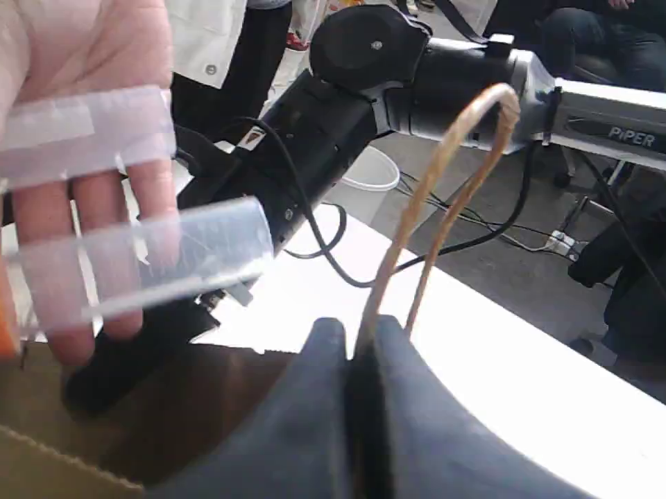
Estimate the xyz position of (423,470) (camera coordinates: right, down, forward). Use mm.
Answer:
(9, 23, 66)

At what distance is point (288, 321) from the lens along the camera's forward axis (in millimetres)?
622

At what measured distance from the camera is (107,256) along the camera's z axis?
21.9cm

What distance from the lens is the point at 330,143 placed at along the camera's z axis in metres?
0.345

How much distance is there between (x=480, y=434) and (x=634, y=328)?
1563 mm

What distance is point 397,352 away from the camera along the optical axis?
3.90 inches

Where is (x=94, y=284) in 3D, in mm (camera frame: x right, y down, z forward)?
(-80, 12, 218)

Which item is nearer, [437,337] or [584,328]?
[437,337]

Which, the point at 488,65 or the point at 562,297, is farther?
the point at 562,297

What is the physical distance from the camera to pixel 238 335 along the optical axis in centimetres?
58.6

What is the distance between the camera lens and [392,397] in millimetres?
86

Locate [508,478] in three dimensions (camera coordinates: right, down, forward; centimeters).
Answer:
(1.8, 2.3, 6.4)

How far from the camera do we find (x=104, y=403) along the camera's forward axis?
0.904 ft

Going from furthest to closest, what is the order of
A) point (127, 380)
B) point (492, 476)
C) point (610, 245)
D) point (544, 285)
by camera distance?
point (544, 285) > point (610, 245) > point (127, 380) > point (492, 476)

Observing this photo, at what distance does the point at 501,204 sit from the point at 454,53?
2.509 m

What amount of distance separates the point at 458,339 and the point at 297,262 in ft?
0.644

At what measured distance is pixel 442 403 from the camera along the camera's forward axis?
3.30 inches

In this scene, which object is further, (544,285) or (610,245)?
(544,285)

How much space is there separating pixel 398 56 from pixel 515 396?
423mm

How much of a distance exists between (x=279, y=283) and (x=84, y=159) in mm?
449

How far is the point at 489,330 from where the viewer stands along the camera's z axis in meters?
0.727

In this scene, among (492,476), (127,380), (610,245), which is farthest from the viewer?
(610,245)

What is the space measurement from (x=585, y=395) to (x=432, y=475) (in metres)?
0.693
